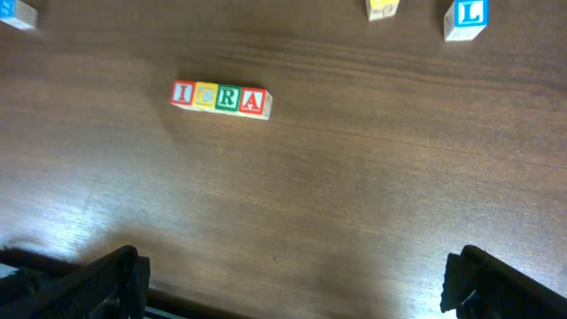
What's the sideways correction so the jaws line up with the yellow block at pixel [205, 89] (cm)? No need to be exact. left 9cm
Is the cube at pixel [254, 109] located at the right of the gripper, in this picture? no
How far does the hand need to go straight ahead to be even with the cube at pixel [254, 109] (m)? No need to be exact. 0.26m
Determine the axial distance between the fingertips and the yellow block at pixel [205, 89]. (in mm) 281mm
